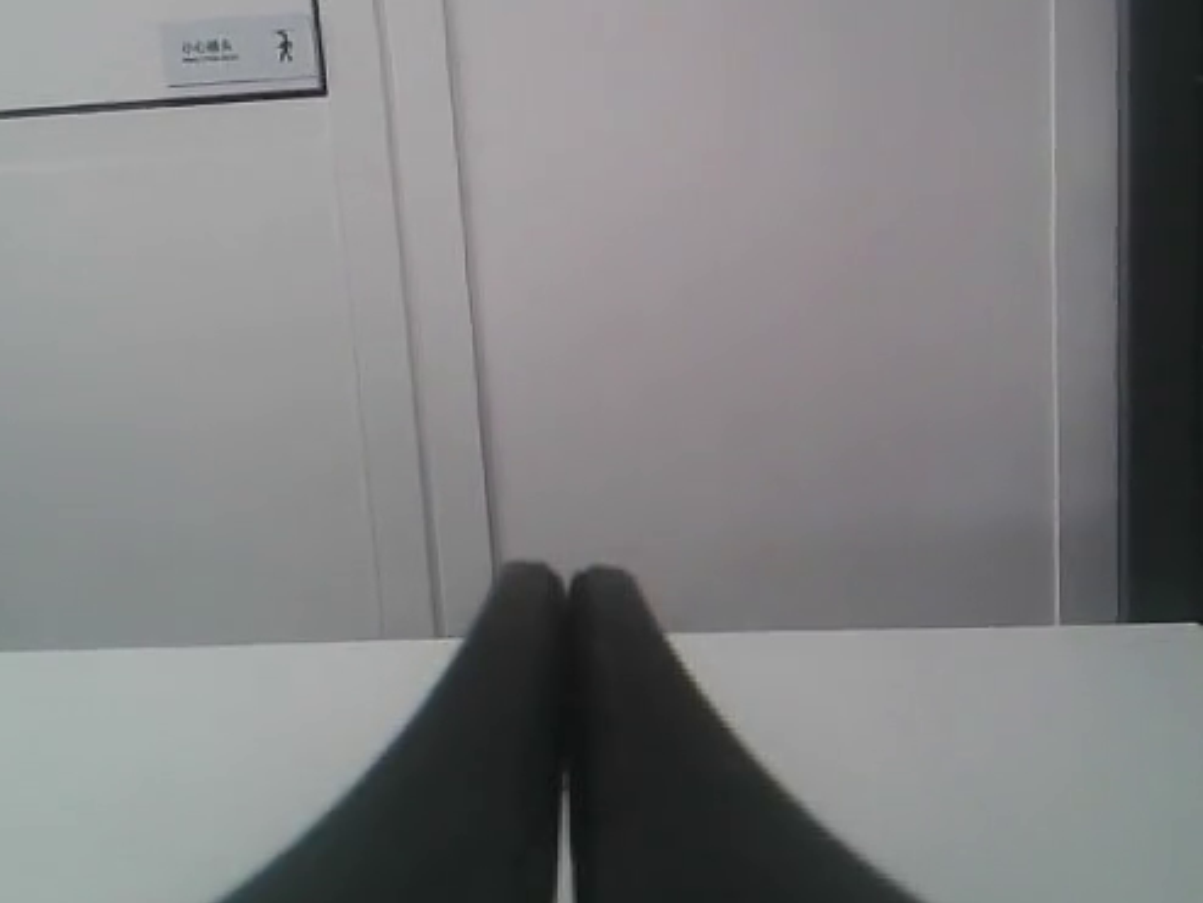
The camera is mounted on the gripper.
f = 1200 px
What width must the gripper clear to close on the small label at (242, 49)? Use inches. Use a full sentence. The width of the small label at (242, 49) is 2.2 inches.
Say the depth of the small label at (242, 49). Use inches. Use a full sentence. The z-distance from the camera to the small label at (242, 49) is 36.8 inches.
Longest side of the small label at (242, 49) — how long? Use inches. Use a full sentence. Measured end to end, the small label at (242, 49) is approximately 4.9 inches.
